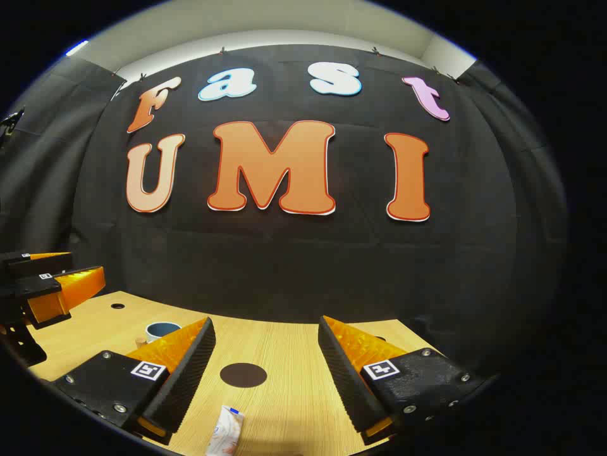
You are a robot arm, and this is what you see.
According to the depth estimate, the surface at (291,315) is 57.2 centimeters from the camera.
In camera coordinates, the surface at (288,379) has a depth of 29.6 centimeters.
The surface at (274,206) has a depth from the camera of 53.7 centimeters.
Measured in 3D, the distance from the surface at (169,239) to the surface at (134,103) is 84.3 centimeters.
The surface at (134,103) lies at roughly 53.6 centimeters from the camera.
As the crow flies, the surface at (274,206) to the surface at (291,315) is 37.3 centimeters.
